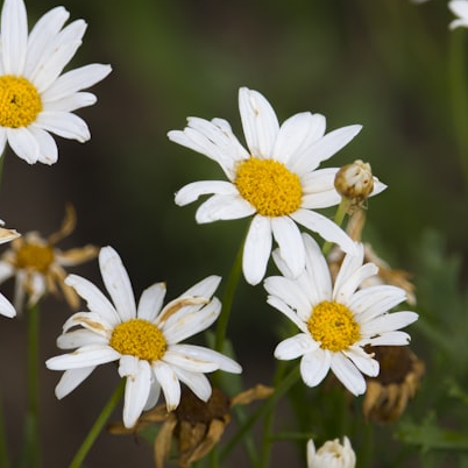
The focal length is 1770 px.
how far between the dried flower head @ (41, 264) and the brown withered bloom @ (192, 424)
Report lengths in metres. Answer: 0.061 metres
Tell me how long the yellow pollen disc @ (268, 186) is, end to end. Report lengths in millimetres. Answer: 14 millimetres
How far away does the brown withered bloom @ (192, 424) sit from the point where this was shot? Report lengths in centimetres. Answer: 33.1 centimetres
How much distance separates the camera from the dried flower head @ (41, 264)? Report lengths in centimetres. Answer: 37.3 centimetres
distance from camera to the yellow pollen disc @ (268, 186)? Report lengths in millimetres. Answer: 335 millimetres
